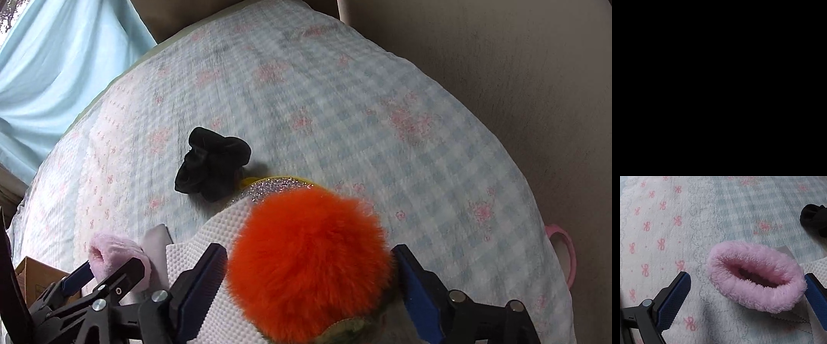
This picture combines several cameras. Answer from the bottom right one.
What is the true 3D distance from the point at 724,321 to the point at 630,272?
0.125 m.
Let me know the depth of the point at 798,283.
0.084 m.
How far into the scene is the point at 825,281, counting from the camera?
0.126 m.
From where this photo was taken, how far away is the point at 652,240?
0.163 m.
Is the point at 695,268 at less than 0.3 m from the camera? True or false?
True.
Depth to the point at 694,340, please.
0.125 m.
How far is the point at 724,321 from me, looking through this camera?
0.130 m.
